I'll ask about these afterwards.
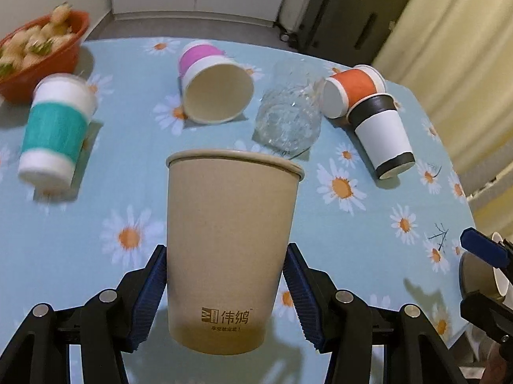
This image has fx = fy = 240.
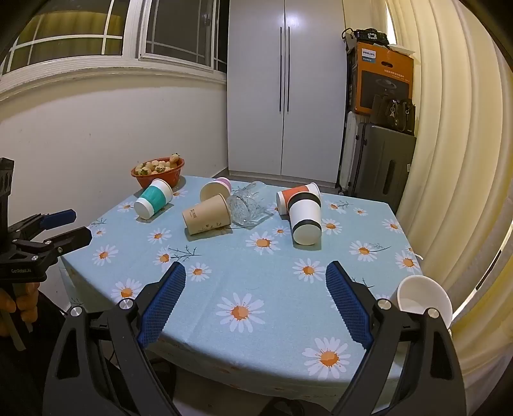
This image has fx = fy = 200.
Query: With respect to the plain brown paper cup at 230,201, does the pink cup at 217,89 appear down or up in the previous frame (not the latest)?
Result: up
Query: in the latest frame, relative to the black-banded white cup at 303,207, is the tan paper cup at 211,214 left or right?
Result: left
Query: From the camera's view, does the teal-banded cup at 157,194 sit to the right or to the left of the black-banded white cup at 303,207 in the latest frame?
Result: left
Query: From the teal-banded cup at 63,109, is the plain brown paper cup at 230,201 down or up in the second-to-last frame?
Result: down
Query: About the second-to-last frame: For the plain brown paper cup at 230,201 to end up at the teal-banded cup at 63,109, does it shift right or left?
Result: left
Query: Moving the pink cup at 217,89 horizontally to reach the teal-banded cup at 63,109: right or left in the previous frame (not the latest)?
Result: left
